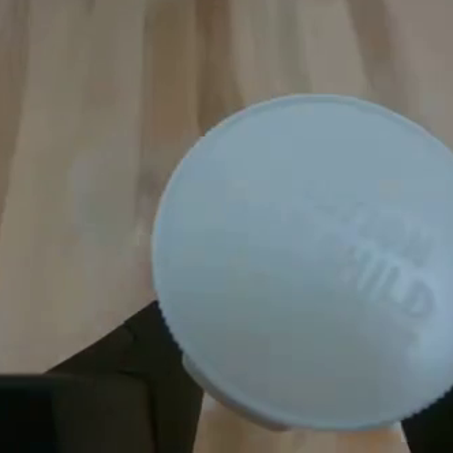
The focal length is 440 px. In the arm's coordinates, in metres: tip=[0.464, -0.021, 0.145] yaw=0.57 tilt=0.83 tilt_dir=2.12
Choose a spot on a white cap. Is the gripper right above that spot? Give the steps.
White cap: pixel (326, 262)
Where the gripper would land: (292, 284)
Offset right in the image ≈ 0.000 m
Offset up in the image ≈ -0.012 m (measured parallel to the ground, though from here the point appears above the landing spot)
Image right, in the arm's axes = (cos(yaw), sin(yaw)) = (cos(0.57), sin(0.57)) = (0.842, 0.540)
Image up, in the arm's axes = (-sin(yaw), cos(yaw)) = (-0.540, 0.842)
Move = offset right × image right + offset up × image up = 0.000 × (0.842, 0.540) + (-0.012) × (-0.540, 0.842) = (0.006, -0.010) m
Goal = tip + move = (0.464, -0.021) + (0.006, -0.010) = (0.470, -0.031) m
Distance to move = √(0.006² + (-0.010)²) = 0.012 m
Lined up (within 0.02 m)? 0.012 < 0.02, so yes
